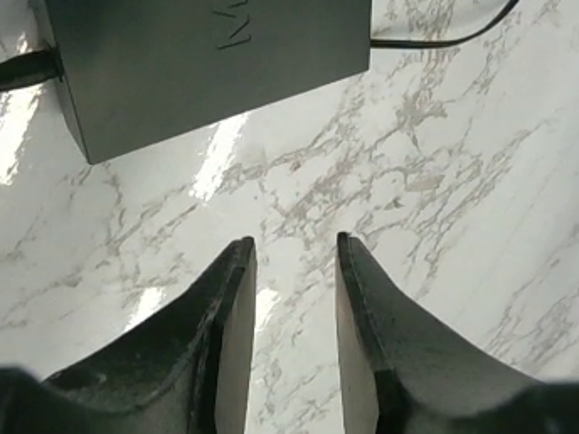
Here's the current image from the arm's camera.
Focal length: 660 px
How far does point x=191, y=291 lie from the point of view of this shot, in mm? about 110 millimetres
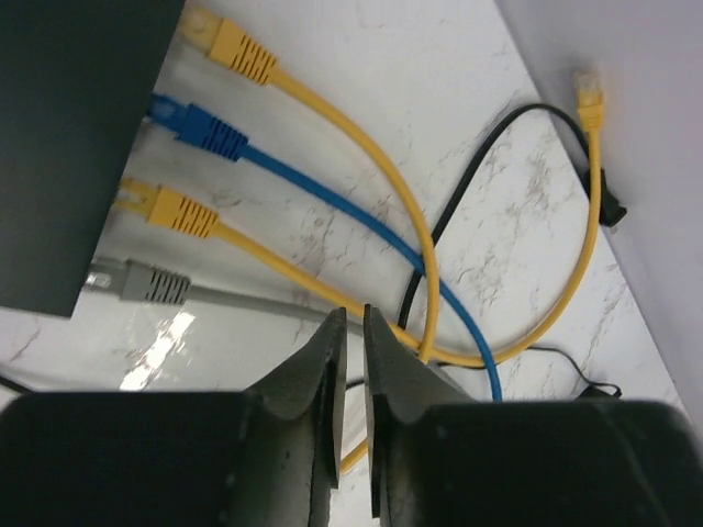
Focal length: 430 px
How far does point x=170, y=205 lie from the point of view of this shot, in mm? about 143 millimetres
